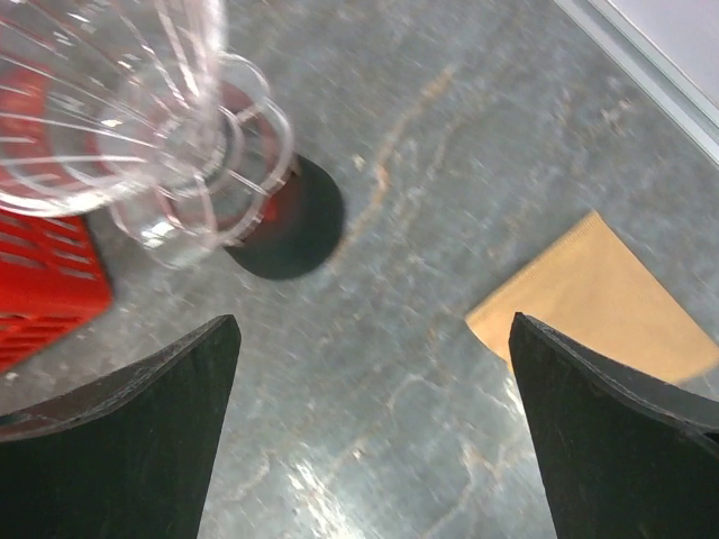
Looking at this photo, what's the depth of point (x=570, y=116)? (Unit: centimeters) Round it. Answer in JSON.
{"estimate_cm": 33}
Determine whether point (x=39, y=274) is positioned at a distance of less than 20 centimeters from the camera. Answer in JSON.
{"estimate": false}
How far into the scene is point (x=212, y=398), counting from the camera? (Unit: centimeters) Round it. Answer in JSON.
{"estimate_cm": 13}
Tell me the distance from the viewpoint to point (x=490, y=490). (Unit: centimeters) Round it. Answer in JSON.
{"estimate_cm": 30}
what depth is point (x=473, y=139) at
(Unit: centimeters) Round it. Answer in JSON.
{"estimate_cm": 34}
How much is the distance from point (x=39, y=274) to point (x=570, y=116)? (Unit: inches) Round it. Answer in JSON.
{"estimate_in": 14}
